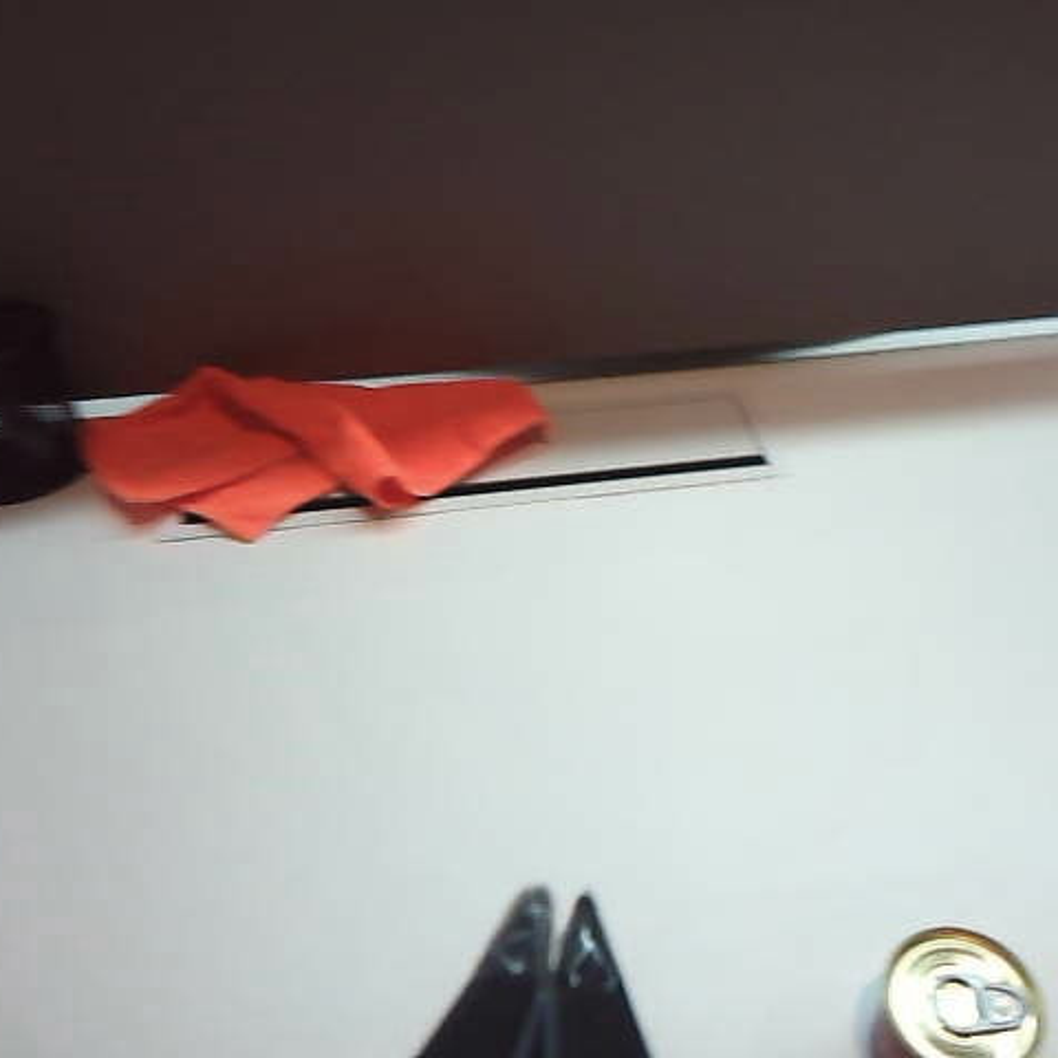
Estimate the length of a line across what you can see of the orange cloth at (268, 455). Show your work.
Actual size ≈ 25.5 cm
Endpoints: (81, 448), (480, 463)
Size in the image = √((480 - 81)² + (463 - 448)²) = 399 px
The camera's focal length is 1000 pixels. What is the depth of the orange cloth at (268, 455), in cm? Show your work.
Depth = focal length · actual size / size in the image = 1000 · 25.5 / 399 = 63.9 cm
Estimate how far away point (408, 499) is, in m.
0.627
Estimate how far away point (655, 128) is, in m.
0.636
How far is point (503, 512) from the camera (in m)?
0.630
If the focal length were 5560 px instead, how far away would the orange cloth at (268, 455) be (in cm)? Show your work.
Depth = focal length · actual size / size in the image = 5560 · 25.5 / 399 = 355.3 cm
